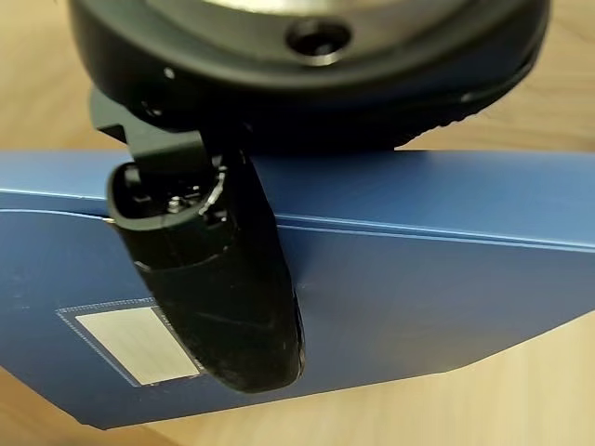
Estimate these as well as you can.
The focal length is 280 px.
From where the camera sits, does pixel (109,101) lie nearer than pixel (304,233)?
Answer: yes
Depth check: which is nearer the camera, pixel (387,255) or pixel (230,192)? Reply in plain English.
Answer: Should be pixel (230,192).
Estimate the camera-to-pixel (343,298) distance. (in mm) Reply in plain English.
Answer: It's roughly 112 mm from the lens.
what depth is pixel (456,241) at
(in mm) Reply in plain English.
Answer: Roughly 87 mm.
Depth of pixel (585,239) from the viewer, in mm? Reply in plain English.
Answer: Roughly 87 mm from the viewpoint.
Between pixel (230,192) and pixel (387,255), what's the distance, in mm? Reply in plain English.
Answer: Estimated: 56 mm.
